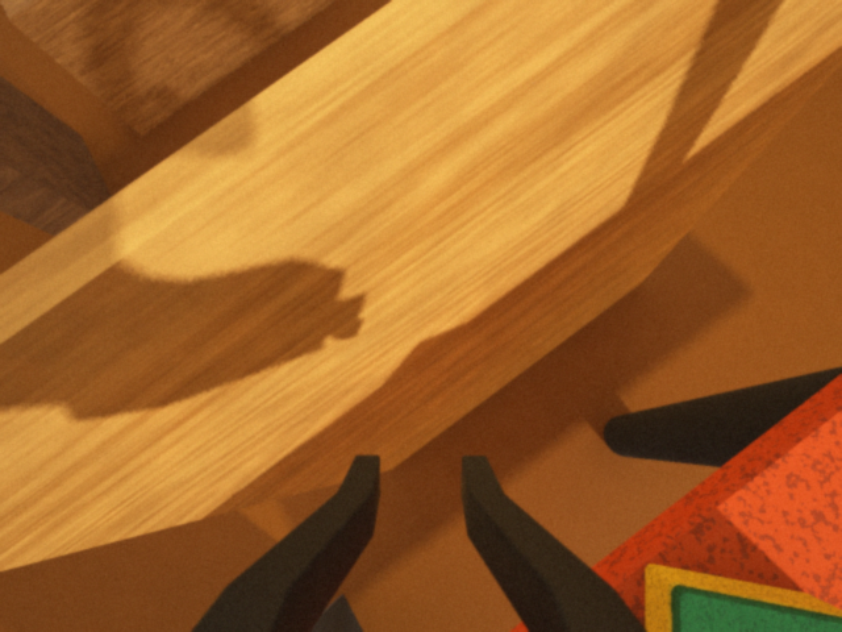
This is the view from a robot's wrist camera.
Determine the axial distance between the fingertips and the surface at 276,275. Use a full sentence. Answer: For the fingertips to be even with the surface at 276,275, the arm must advance 3.2 centimeters.
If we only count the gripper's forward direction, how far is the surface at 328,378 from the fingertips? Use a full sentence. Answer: For the fingertips to be even with the surface at 328,378, the arm must advance 13.5 centimeters.
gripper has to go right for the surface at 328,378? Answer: No
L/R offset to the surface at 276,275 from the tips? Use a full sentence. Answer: I need to move sideways to line up with the surface at 276,275, and the move is 5.3 centimeters to the left.
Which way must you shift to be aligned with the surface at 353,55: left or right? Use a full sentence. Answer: The surface at 353,55 lies to the gripper's left.
